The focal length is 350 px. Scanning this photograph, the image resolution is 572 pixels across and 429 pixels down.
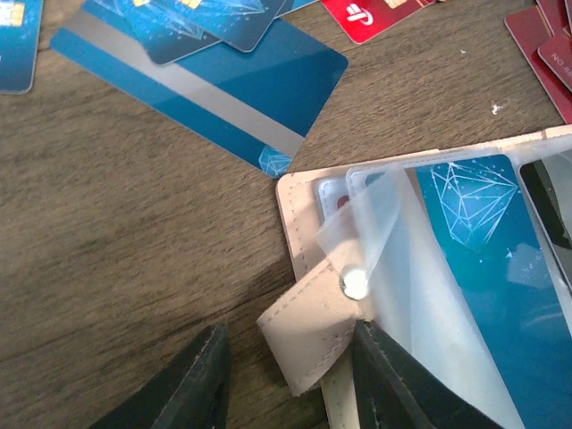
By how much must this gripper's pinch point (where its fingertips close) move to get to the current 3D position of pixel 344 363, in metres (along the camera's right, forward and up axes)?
(0.015, 0.003, -0.006)

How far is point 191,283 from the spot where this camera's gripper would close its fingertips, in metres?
0.03

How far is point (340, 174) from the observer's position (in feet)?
0.36

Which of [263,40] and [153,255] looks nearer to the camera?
[153,255]

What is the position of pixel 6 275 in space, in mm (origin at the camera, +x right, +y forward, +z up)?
(-77, 95, -16)

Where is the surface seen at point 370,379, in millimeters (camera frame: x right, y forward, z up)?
(18, 79, -37)

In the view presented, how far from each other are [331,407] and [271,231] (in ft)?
0.18

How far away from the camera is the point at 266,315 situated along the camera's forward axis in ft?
0.30

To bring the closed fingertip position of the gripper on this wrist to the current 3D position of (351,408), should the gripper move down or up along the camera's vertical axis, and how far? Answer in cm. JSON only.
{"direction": "down", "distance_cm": 1.9}

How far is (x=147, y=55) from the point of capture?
0.11m

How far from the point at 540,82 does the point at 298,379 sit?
0.14m

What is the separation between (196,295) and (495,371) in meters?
0.09

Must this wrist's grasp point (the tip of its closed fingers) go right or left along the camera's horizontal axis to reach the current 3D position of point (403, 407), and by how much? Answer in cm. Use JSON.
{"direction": "right", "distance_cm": 1.9}

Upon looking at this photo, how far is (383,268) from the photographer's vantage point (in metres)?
0.10

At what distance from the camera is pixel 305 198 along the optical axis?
10.8 cm

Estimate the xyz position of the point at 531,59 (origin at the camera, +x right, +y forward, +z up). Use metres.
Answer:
(0.098, 0.140, 0.064)

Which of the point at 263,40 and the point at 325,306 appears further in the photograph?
the point at 263,40

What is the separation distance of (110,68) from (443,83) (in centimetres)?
11.7

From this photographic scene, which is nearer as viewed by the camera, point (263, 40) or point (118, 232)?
point (118, 232)

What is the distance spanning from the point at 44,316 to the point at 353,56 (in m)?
0.13

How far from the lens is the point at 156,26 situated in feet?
0.38

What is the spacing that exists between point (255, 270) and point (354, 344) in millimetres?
35

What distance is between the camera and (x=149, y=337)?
0.319 feet

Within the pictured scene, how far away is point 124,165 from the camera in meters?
0.11

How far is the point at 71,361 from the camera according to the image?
3.66 inches
